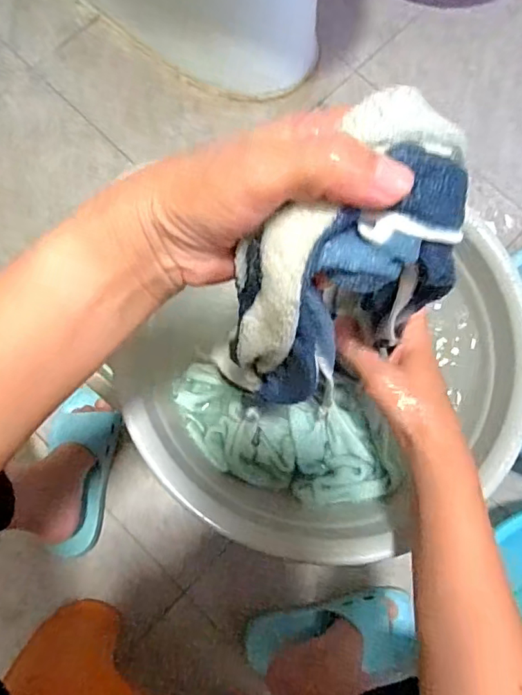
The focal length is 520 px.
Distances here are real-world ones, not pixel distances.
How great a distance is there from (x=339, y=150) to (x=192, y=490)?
29.2 cm

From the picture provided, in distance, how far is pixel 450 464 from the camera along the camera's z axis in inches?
12.92

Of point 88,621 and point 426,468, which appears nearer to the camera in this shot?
point 426,468

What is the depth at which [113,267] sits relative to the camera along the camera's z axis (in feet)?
0.667

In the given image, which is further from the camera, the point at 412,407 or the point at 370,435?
the point at 370,435

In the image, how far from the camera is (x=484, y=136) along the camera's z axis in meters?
0.840

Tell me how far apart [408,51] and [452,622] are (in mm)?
896

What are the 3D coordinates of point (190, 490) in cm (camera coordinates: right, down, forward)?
(-5.3, 10.8, 38.8)

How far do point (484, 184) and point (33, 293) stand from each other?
81.2 cm

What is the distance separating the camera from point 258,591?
689 mm

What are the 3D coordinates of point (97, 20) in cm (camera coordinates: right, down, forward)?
(-27.5, -55.0, 86.6)

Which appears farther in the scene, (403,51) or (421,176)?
(403,51)

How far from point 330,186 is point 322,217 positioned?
17mm

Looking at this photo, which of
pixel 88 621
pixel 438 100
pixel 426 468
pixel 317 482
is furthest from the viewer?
pixel 438 100

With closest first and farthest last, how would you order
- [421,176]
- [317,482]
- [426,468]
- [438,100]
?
[421,176]
[426,468]
[317,482]
[438,100]

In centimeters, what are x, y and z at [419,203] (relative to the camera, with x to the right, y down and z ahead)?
(5.7, -5.2, 18.5)

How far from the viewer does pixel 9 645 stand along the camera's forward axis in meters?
0.624

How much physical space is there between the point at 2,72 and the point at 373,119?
898 millimetres

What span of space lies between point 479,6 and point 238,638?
1.083 metres

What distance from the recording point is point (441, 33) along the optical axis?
0.889 m

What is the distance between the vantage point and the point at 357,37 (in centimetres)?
87.8

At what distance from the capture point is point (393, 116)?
0.600 feet

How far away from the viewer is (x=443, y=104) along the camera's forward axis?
2.793 feet
